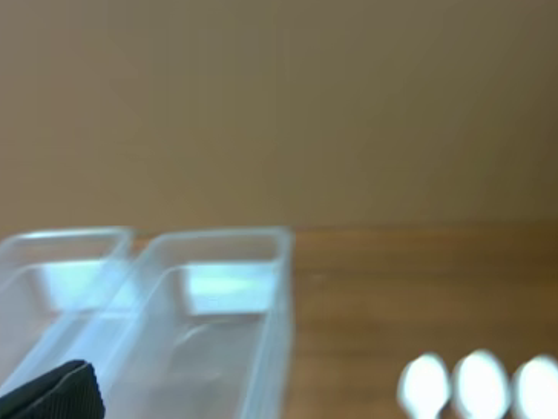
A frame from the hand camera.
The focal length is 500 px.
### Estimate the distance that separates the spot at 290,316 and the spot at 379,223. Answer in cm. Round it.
20 cm

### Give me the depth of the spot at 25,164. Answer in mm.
674 mm

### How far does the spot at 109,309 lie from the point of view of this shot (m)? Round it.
0.54 m

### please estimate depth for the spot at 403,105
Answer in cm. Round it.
56 cm

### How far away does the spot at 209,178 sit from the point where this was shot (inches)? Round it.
25 in

